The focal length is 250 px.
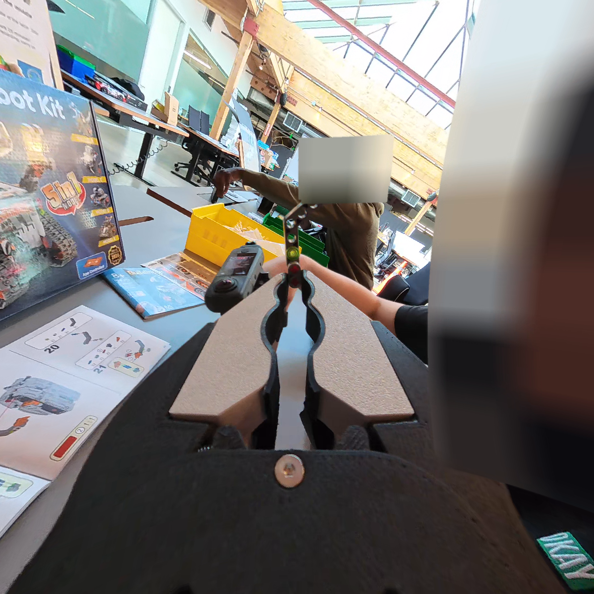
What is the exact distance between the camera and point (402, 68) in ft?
16.05

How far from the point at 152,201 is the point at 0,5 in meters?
0.50

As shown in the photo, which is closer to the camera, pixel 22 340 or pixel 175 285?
pixel 22 340

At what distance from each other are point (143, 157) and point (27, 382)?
136.71 inches

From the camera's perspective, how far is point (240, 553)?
0.04 m

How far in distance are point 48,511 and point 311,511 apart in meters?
0.26

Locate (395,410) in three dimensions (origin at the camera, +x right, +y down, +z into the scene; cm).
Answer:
(2.6, 2.9, 6.5)

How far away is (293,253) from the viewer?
0.14m

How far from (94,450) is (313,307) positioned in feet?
0.25

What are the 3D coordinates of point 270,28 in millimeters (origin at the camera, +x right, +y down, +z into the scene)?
(-529, -5303, 4924)

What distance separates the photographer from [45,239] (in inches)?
11.18

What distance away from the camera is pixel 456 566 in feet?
0.13

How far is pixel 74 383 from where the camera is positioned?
0.25m

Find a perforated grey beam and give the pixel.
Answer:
[291, 231]

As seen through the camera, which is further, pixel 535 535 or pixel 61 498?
pixel 535 535

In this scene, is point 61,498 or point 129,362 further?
point 129,362

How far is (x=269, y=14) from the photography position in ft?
15.81

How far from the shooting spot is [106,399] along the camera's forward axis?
0.26 m
